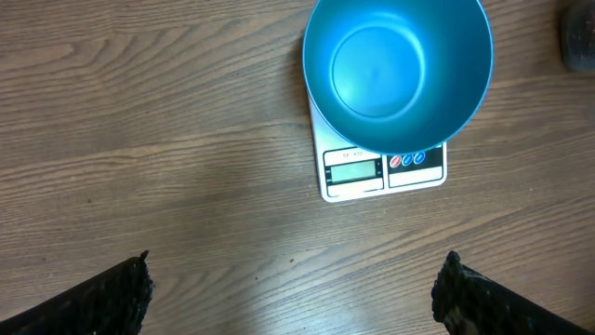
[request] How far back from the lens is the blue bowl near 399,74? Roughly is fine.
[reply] Approx. 0.32 meters
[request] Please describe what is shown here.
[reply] Seen from above, a round blue bowl sits on a white kitchen scale on a brown wood-grain surface, with black gripper fingers in the lower corners and a dark object at the upper right edge.
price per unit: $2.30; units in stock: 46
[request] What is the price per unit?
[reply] $2.30 per unit
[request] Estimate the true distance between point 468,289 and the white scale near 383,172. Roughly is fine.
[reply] Approx. 0.28 meters
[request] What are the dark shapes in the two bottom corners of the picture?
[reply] They look like the black fingers of the gripper.
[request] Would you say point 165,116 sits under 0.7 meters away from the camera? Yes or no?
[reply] Yes
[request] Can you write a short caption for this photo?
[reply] A blue bowl rests on a white digital scale on a wooden surface.
